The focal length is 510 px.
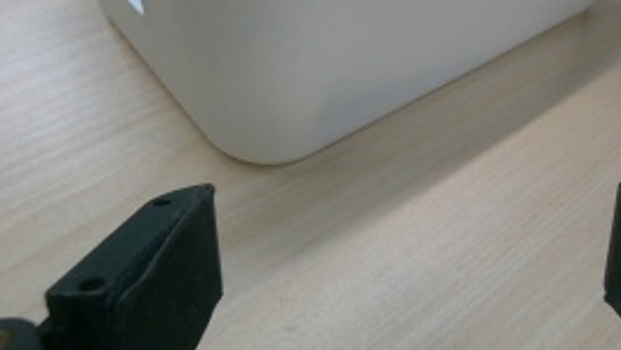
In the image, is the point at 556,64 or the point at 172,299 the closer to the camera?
the point at 172,299

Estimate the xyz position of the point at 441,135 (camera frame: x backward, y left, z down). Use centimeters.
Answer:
(-23.7, -6.2, -1.9)

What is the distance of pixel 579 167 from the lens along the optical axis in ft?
0.74

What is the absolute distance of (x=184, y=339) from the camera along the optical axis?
3.25 inches

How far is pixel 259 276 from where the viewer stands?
193mm

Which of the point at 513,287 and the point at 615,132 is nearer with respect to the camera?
the point at 513,287

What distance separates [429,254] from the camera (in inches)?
7.76

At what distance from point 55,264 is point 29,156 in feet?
0.19

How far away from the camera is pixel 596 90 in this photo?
258 mm

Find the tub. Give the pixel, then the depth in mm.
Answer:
[346, 43], 176 mm

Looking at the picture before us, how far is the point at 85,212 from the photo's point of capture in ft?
0.69

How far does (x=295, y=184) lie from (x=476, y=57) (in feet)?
0.36

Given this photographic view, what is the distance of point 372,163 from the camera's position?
0.23 meters

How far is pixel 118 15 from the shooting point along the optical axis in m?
0.25

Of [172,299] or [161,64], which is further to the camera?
[161,64]

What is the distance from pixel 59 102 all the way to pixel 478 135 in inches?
7.71

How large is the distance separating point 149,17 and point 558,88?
202 mm

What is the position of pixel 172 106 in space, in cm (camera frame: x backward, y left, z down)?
(-24.9, 6.3, -3.2)
